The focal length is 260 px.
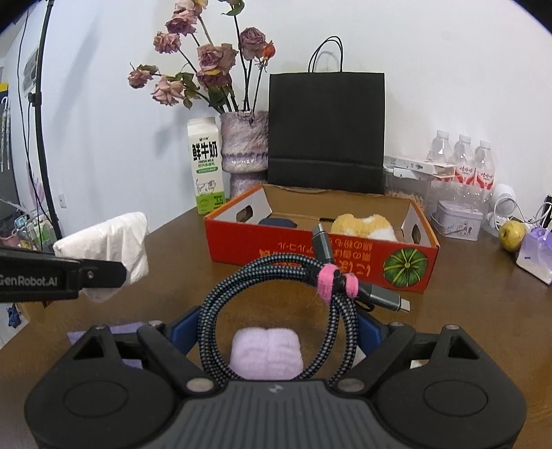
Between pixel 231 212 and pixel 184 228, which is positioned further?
pixel 184 228

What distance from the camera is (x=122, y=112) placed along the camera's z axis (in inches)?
28.86

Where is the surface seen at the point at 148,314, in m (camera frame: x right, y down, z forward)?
(-0.159, 0.081, 0.280)

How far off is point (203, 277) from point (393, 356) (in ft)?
1.05

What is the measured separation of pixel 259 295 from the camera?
316mm

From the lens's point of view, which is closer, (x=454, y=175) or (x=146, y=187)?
(x=454, y=175)

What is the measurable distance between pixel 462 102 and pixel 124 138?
3.589 feet

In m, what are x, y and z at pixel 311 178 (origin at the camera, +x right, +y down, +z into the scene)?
(0.073, -0.152, 0.536)

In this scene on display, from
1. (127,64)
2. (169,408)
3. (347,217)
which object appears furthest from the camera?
(127,64)

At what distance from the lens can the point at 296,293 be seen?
318 mm

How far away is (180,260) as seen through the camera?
1.315ft

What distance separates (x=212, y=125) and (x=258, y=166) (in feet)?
0.50

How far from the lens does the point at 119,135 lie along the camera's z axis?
781 mm

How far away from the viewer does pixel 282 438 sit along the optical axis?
3.9cm

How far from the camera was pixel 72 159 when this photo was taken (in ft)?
3.06

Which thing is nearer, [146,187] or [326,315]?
[326,315]

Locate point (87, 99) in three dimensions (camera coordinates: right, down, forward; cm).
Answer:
(-84.5, -66.4, 75.3)

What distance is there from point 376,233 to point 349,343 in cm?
28.1

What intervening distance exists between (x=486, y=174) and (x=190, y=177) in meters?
0.84

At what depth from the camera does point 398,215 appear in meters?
0.47

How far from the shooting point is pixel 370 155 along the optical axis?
0.47 m

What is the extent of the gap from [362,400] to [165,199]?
36.01 inches

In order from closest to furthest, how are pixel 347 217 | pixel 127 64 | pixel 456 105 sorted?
pixel 347 217
pixel 456 105
pixel 127 64
